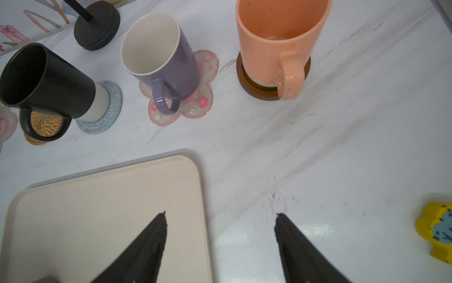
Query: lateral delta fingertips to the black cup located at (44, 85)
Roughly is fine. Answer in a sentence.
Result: In the left-right direction, the black cup located at (44, 85) is displaced from the claw by 0.23 metres to the left.
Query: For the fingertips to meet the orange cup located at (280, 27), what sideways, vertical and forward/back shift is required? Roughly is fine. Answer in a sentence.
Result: Expressed in the hand's own frame, the displacement to the orange cup located at (280, 27) is 0.09 metres to the right, 0.11 metres up and 0.20 metres forward.
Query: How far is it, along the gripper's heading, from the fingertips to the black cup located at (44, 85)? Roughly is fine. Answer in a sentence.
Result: The black cup located at (44, 85) lies ahead of the gripper tips, along the gripper axis, by 0.15 metres.
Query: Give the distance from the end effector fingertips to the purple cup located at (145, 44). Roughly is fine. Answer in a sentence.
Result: The straight-line distance between the gripper tips and the purple cup located at (145, 44) is 0.24 metres.
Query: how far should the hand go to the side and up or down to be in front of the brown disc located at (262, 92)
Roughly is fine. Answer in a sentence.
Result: Relative to where the gripper currently aims, the brown disc located at (262, 92) lies 0.07 metres to the right and 0.03 metres up.
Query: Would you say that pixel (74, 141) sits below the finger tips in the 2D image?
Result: No.
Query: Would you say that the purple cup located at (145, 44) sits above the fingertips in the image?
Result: Yes.
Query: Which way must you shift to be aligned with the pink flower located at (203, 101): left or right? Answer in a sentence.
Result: To grasp the pink flower located at (203, 101), the jaws have to slide left.
